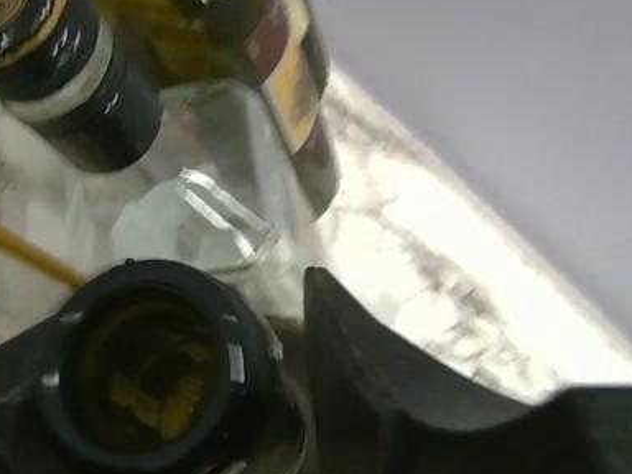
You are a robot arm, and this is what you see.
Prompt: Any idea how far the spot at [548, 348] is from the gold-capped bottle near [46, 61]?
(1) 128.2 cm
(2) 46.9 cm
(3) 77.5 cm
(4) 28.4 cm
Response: 2

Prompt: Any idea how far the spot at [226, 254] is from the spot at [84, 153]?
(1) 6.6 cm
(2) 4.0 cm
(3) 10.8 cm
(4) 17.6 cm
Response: 2

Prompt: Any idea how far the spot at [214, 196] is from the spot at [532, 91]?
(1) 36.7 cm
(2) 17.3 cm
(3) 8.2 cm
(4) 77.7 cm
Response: 1

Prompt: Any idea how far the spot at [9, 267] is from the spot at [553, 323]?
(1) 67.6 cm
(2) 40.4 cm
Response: 2

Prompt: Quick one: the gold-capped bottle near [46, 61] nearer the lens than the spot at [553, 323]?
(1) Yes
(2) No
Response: 1

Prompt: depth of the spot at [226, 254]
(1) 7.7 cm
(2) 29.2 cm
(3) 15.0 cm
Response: 3

